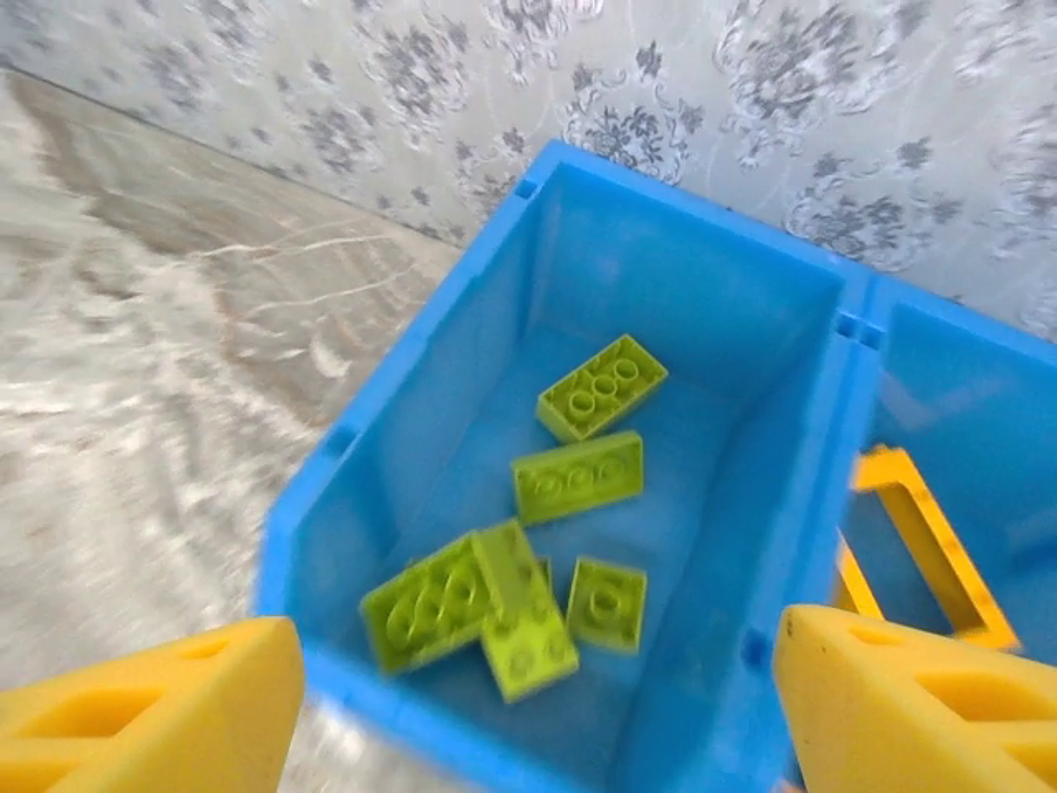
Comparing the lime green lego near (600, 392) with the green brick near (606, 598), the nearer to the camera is the green brick.
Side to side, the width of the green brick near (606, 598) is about 3.1cm.
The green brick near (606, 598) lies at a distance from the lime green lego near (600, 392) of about 10.8cm.
